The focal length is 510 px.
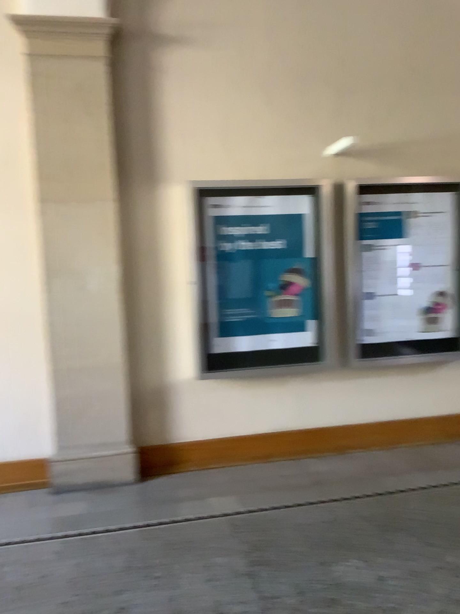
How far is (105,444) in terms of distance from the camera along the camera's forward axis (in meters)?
3.76

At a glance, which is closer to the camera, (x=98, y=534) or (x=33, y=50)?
(x=98, y=534)

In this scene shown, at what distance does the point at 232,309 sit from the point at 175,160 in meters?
1.20

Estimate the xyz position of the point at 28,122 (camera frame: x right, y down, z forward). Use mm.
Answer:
(-1366, -1213, 3502)

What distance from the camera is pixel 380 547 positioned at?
282 centimetres

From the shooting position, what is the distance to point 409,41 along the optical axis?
4172 millimetres

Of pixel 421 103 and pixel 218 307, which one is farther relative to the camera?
pixel 421 103

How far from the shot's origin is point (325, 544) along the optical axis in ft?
9.40

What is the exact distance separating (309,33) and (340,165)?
3.39 ft

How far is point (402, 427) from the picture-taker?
4383 millimetres

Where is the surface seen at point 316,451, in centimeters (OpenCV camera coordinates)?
(72, 123, 421)

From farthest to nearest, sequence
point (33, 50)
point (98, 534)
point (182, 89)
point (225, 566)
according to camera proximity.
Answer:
point (182, 89), point (33, 50), point (98, 534), point (225, 566)

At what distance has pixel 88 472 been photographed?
371 cm

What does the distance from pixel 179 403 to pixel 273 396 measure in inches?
30.0

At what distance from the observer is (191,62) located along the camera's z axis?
381cm

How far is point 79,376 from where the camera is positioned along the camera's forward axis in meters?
3.69

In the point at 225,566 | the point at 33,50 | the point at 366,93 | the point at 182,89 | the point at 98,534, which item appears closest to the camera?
the point at 225,566

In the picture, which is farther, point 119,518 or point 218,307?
point 218,307

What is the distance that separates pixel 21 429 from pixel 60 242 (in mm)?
1394

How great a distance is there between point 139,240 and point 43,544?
210cm

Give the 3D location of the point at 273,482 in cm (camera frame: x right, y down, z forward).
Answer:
(32, 130, 369)

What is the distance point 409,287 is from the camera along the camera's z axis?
423 cm

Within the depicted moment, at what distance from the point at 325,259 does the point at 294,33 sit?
1757mm
